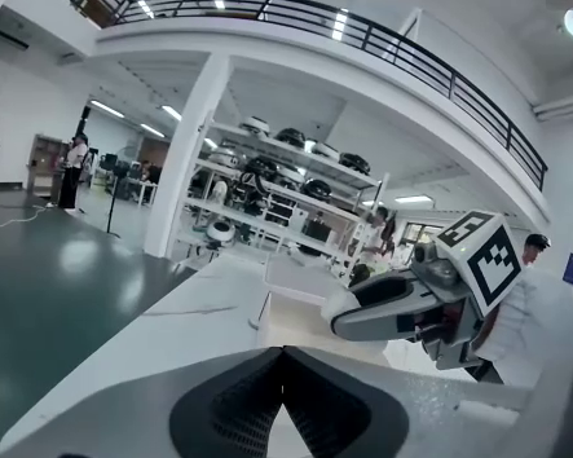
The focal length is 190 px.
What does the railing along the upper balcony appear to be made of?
The railing appears to be made of dark-painted metal.
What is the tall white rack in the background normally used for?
Storing items on shelves
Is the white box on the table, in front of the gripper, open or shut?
Open at the top
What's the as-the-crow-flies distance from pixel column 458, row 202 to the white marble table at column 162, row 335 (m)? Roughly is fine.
The distance is about 5.3 m.
